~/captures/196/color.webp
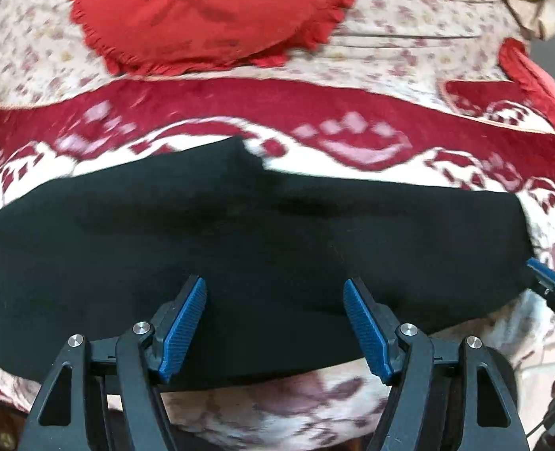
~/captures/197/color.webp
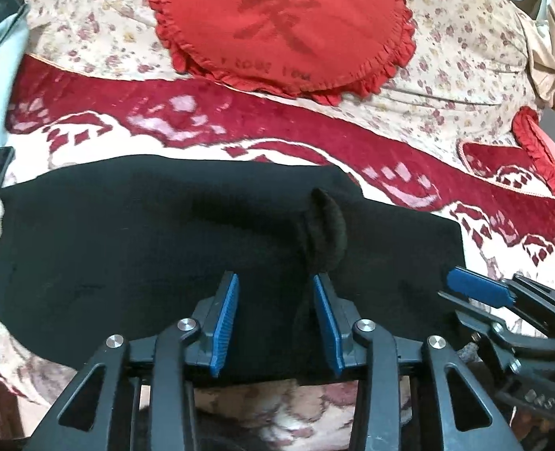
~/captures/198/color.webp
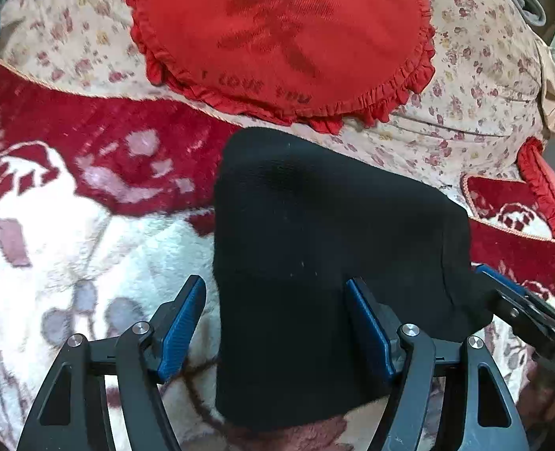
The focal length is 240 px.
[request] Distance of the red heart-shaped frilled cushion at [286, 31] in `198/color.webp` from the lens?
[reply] 19.5 centimeters
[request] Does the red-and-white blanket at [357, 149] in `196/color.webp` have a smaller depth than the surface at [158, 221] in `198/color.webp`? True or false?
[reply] false
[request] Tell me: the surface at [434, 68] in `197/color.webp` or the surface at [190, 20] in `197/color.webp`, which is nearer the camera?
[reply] the surface at [190, 20] in `197/color.webp`
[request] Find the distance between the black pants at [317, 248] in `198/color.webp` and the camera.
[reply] 11.7 centimeters
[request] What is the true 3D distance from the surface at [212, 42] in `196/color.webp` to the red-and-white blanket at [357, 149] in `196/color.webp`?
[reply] 23.8 centimeters
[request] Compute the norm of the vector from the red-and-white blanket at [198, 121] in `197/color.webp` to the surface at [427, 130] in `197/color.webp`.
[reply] 49.2 centimeters
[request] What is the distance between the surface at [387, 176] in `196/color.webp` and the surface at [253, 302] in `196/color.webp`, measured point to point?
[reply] 15.1 centimeters
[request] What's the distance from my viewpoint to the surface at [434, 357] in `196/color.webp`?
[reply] 6.3 centimeters
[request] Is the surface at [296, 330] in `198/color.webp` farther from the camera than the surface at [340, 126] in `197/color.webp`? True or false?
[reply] false
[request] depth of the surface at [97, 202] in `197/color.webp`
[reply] 13.4 centimeters
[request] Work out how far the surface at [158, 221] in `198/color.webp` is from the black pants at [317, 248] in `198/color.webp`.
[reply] 10.2 centimeters
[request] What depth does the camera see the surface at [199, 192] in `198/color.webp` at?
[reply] 16.8 centimeters
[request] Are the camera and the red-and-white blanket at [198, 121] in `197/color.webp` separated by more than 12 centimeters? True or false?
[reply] true
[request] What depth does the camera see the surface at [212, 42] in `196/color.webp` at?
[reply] 24.7 centimeters
